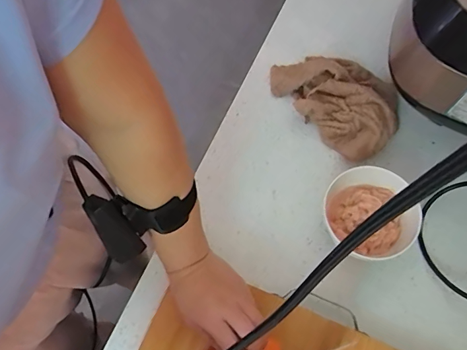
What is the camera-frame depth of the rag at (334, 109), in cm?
60.0
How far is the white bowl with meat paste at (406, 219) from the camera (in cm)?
52.0
